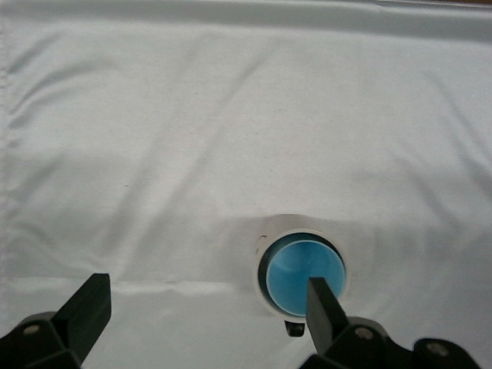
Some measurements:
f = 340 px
What's the left-right separation from the fingertips to the white mug at pixel (260, 266)?
[A] right: 3.9 cm
[B] left: 3.9 cm
Answer:
A
Along the approach direction, how far is the white mug at pixel (260, 266) past the fingertips?
[A] 15.6 cm
[B] 30.0 cm
Answer:
A
